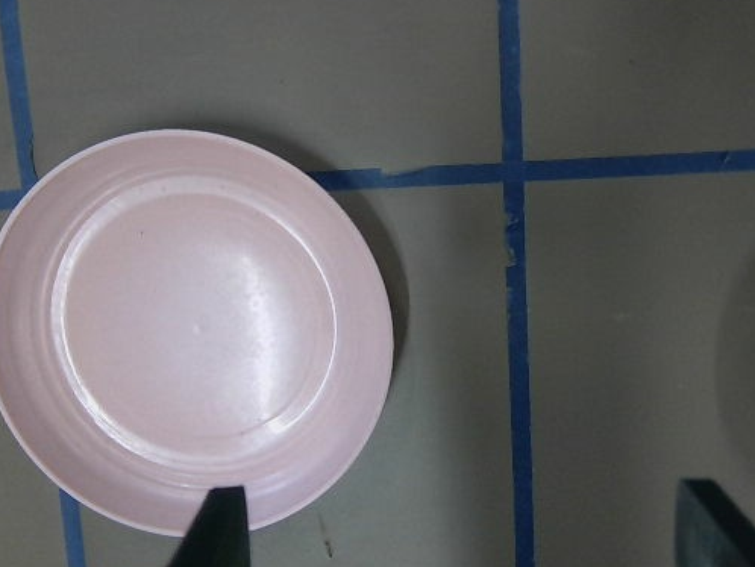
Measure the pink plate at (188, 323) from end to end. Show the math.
Real span ≈ 20.4 cm
Opposite edges: (37, 184), (334, 481)
Apparent span = sqrt((334 - 37)^2 + (481 - 184)^2) = 420 px
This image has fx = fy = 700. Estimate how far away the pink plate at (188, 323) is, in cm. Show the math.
Depth = focal length * real span / apparent span = 700 * 20.4 / 420 = 34.0 cm
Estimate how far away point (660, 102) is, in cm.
33.5
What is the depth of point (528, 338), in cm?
35.5
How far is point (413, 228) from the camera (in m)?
0.351
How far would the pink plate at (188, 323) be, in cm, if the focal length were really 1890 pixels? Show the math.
Depth = focal length * real span / apparent span = 1890 * 20.4 / 420 = 91.8 cm
